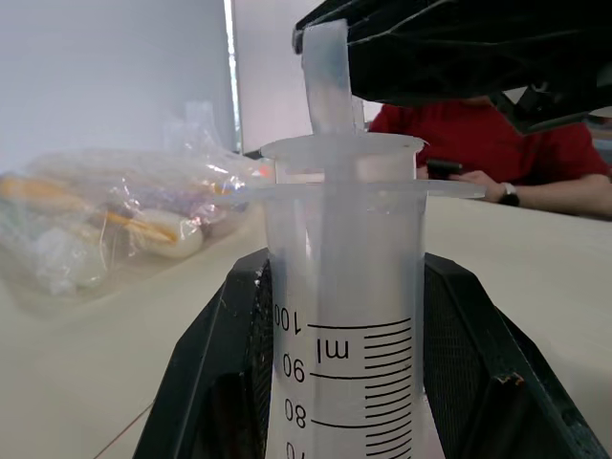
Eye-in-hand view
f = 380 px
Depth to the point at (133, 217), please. Maybe 0.407 metres.
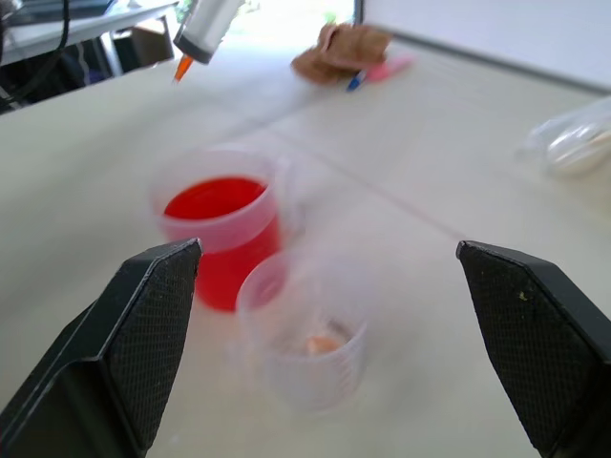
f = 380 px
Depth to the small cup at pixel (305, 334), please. Maybe 0.276 metres.
